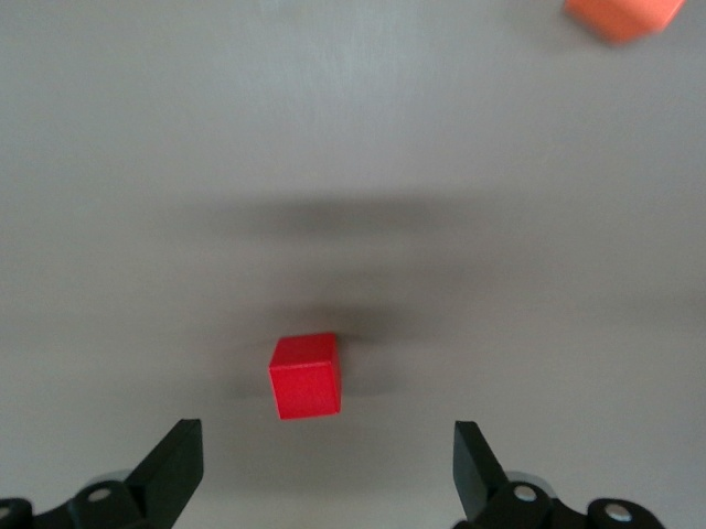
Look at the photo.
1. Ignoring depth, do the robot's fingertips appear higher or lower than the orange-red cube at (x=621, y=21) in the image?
Lower.
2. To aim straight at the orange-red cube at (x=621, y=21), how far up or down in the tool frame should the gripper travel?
Up 0.204 meters.
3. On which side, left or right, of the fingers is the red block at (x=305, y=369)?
Left.
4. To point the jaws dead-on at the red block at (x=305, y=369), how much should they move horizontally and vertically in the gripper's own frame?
Left 0.028 meters / down 0.026 meters.
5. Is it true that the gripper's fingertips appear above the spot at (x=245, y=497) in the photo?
Yes.
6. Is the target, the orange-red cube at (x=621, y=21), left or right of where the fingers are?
Right.
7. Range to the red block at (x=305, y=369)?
0.319 meters.
